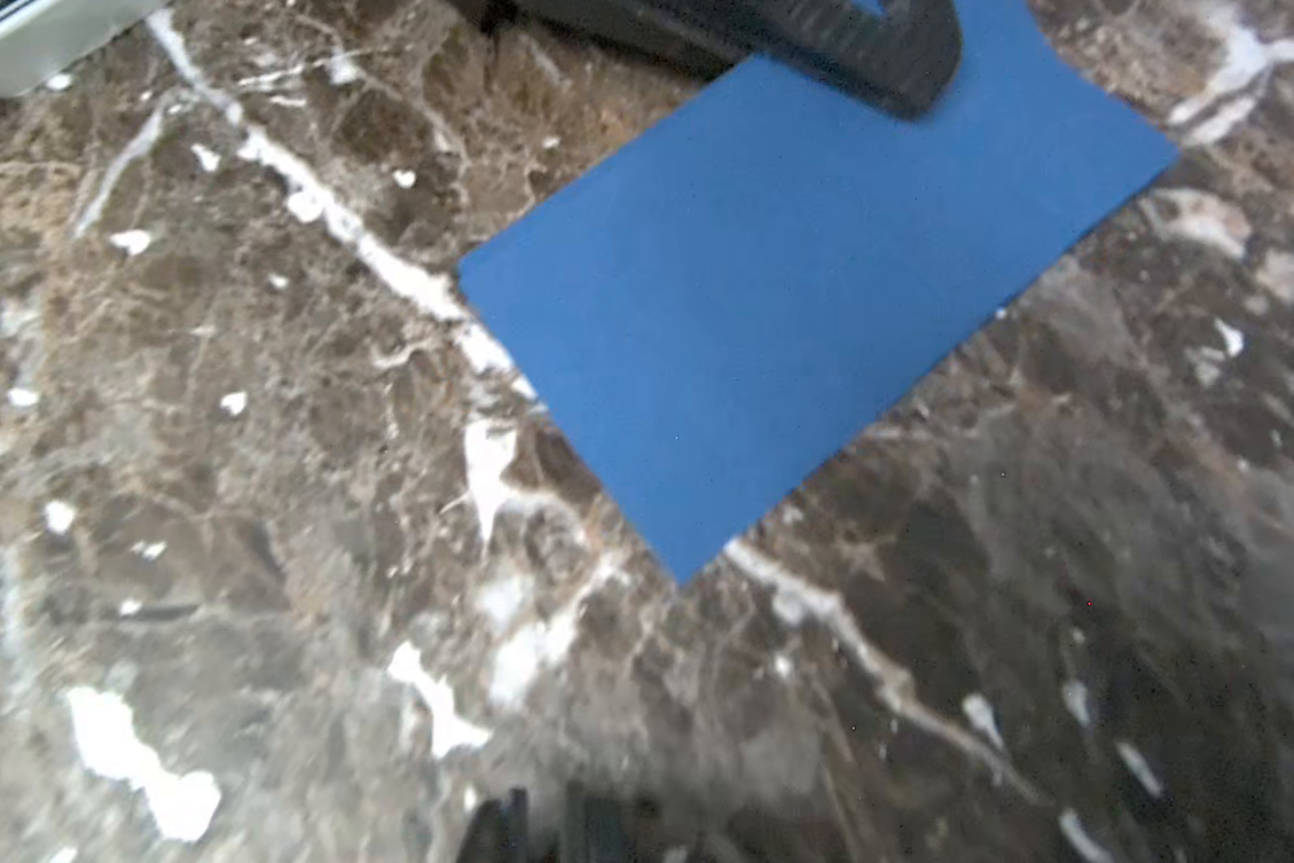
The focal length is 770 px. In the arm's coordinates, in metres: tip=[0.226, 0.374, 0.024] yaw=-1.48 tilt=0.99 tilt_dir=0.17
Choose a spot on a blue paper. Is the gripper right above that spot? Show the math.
Blue paper: at (816, 277)
Going straight down, the gripper lands at: (538, 826)
Error right in the image ≈ 0.047 m
Error up in the image ≈ 0.078 m
Image right, in the arm's axes = (cos(yaw), sin(yaw)) = (cos(-1.48), sin(-1.48)) = (0.091, -0.996)
Image up, in the arm's axes = (-sin(yaw), cos(yaw)) = (0.996, 0.091)
Move = error right * image right + error up * image up = 0.047 * (0.091, -0.996) + 0.078 * (0.996, 0.091) = (0.082, -0.040) m
Goal = tip + move = (0.226, 0.374) + (0.082, -0.040) = (0.308, 0.334) m
Length of the move = sqrt(0.082^2 + (-0.040)^2) = 0.091 m
Lined up (within 0.02 m)? 0.091 >= 0.02, so no
